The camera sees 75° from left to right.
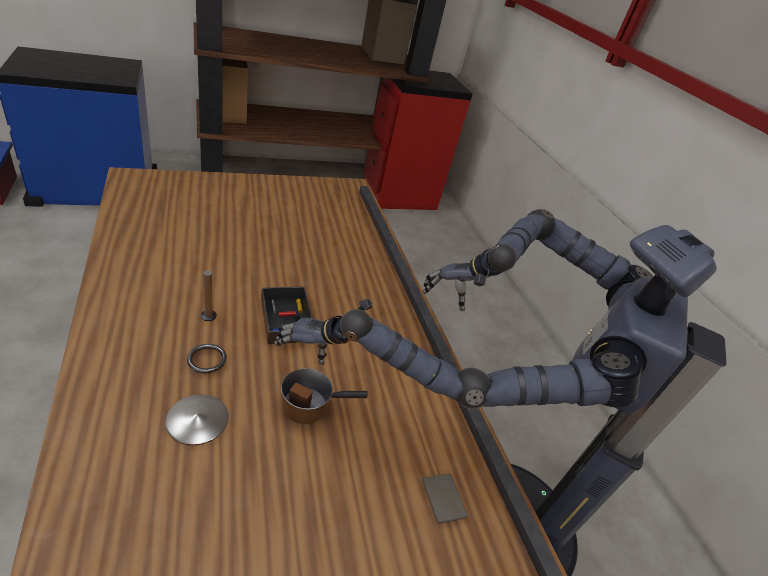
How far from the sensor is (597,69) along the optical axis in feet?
9.435

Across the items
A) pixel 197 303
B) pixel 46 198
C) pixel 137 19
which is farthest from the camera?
pixel 137 19

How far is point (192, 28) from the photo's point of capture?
141.66 inches

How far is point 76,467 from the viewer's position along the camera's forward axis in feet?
4.052

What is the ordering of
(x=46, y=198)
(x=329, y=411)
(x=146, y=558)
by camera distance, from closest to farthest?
(x=146, y=558), (x=329, y=411), (x=46, y=198)

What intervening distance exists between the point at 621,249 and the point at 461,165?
1960 millimetres

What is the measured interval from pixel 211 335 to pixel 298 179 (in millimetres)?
1177

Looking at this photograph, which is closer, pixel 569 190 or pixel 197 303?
pixel 197 303

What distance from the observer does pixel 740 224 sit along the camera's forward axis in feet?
7.012

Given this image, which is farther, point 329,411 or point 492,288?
point 492,288

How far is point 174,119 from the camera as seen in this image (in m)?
3.972

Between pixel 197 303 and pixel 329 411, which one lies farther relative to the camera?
pixel 197 303

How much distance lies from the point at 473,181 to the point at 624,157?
1.587 m

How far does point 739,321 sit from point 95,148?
11.958 ft

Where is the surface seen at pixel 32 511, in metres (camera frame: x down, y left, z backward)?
(0.511, 0.804, -1.140)

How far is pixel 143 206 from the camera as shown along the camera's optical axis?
2.125m

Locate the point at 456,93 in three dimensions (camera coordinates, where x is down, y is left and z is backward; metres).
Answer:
(-1.418, -0.528, -3.631)

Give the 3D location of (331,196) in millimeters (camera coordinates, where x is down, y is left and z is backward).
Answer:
(-460, 264, -2507)

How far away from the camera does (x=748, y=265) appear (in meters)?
2.111

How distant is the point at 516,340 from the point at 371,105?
2.451 metres

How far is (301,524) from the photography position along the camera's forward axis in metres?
1.238

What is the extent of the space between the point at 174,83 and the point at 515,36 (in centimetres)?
257.1

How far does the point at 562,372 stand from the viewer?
1138mm
